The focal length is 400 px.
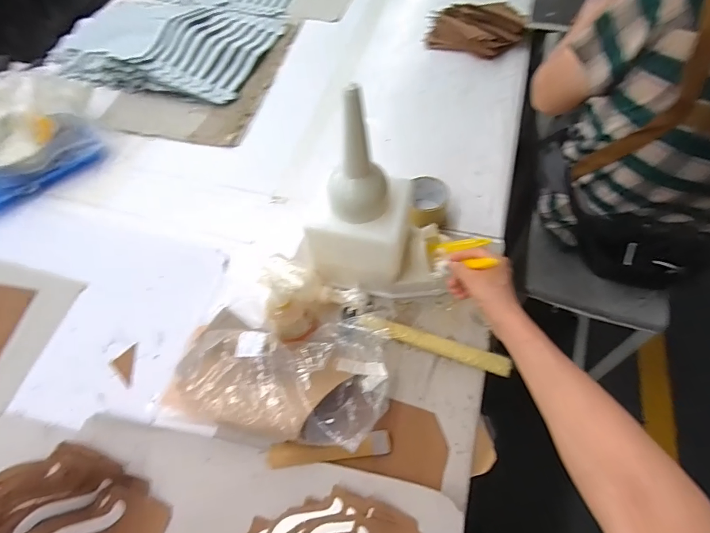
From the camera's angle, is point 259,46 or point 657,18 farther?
point 259,46

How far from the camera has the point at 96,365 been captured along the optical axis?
658mm

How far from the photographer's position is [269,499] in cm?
55.4

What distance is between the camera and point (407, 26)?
1189mm

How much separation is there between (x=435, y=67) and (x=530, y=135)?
33.4 centimetres

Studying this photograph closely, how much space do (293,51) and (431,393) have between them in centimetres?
99.0

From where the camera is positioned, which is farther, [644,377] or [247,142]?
[644,377]

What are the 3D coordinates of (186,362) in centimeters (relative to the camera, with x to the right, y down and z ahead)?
(-26.0, 14.9, 62.4)

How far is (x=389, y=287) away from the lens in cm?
68.5

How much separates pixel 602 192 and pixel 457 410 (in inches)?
18.59

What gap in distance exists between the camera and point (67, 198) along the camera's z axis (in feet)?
2.75

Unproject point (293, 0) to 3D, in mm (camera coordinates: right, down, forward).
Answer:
(-194, -831, 1262)

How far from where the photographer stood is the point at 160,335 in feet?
2.27

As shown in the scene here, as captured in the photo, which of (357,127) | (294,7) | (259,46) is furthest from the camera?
(294,7)

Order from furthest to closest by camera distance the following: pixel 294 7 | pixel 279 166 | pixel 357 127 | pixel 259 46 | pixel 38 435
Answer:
1. pixel 294 7
2. pixel 259 46
3. pixel 279 166
4. pixel 38 435
5. pixel 357 127

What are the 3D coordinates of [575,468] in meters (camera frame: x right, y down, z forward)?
(0.196, 0.179, 0.358)

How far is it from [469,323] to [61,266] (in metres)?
0.74

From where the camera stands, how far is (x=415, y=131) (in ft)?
3.12

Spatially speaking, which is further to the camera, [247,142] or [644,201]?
[247,142]

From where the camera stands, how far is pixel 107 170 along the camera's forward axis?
0.88 meters

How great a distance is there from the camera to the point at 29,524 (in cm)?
48.2

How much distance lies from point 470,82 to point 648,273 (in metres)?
0.58

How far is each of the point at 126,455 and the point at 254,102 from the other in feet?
2.65
